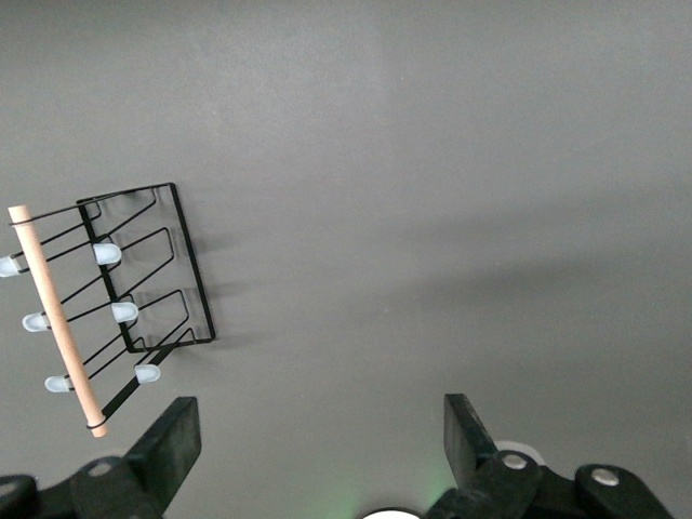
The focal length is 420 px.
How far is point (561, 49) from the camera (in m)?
0.46
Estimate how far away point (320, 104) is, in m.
0.49
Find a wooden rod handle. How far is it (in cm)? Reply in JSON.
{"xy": [27, 235], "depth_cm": 38.2}
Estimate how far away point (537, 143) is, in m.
0.49
